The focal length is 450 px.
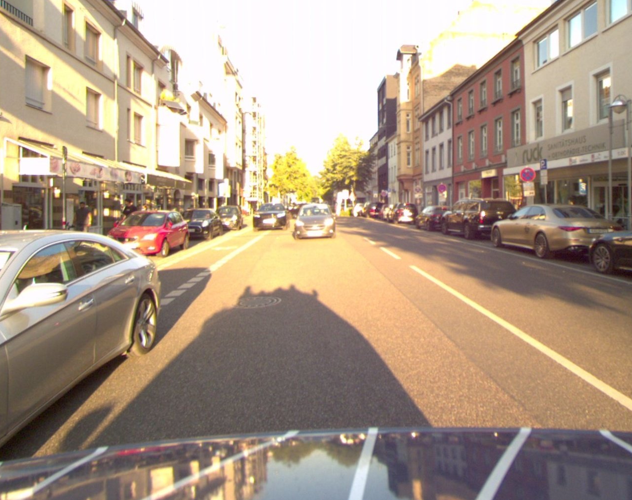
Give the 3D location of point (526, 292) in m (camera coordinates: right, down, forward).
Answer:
(3.71, 0.76, 7.60)

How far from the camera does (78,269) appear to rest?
4.43m

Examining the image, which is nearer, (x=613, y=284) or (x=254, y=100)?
(x=613, y=284)

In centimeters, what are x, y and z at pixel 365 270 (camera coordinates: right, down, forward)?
(120, 44, 1049)

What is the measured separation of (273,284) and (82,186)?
13673mm

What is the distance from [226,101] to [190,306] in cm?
4569

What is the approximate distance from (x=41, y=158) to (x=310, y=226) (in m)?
9.75

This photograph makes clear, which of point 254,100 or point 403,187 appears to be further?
point 254,100

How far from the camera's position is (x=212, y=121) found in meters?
42.8

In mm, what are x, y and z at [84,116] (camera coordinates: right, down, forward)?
(-9313, -5533, 19391)

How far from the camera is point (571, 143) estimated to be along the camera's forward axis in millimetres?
15155

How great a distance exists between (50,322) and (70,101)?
1801 cm

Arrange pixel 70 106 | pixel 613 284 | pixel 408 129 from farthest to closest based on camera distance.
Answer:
1. pixel 408 129
2. pixel 70 106
3. pixel 613 284

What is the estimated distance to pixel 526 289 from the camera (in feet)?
26.0

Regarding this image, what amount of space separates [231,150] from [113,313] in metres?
48.3

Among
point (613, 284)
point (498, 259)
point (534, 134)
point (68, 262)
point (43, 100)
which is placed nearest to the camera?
point (68, 262)

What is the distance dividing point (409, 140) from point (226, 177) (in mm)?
20022

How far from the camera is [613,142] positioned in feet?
42.1

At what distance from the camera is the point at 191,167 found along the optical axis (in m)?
35.0

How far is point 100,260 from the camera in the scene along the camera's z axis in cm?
475

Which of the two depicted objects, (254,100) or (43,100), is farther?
(254,100)

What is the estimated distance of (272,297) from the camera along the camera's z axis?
8174 mm

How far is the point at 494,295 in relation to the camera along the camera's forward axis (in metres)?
7.45
